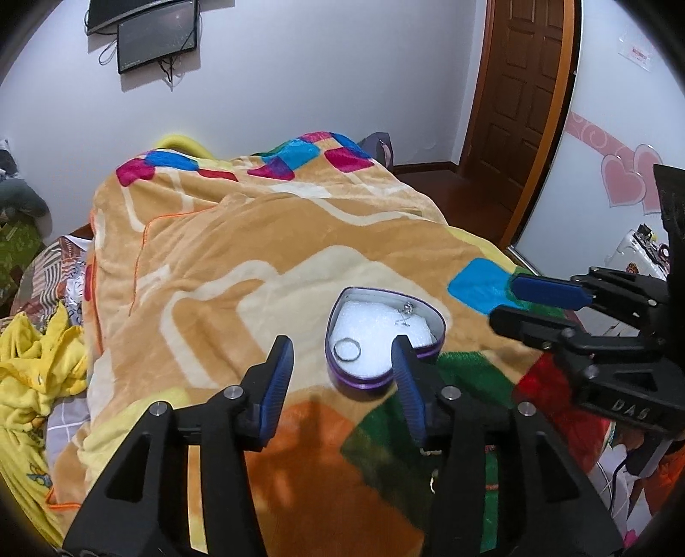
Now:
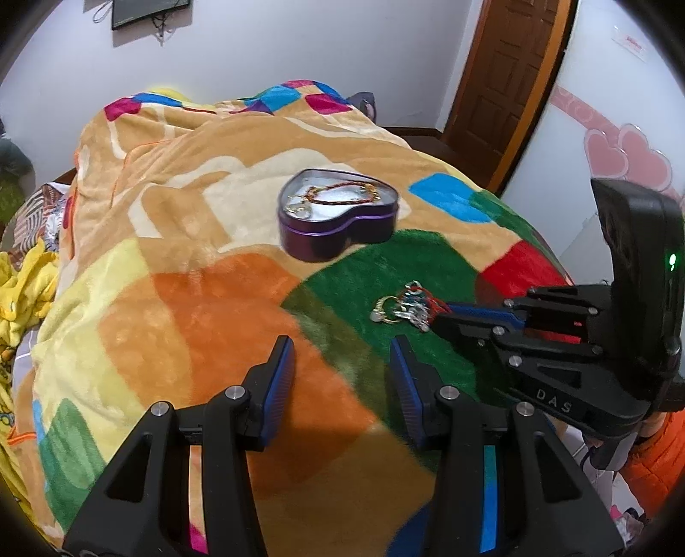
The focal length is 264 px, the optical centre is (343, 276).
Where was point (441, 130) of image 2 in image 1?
[456, 162]
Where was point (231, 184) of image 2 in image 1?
[266, 297]
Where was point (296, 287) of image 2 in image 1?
[351, 431]
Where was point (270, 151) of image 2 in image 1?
[302, 252]
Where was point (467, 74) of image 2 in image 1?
[477, 102]
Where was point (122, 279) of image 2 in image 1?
hidden
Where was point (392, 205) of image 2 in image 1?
[438, 342]
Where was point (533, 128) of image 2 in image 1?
[550, 159]
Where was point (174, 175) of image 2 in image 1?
[203, 282]
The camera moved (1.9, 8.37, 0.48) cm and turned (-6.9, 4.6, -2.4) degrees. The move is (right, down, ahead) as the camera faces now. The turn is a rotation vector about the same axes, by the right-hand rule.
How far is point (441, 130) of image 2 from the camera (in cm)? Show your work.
Same point in image 1: (456, 162)
Lens distortion: too large to triangulate
Depth ~ 190.9 cm
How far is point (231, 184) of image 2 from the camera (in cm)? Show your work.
Same point in image 1: (266, 297)
Lens distortion: too large to triangulate
Depth ~ 24.9 cm
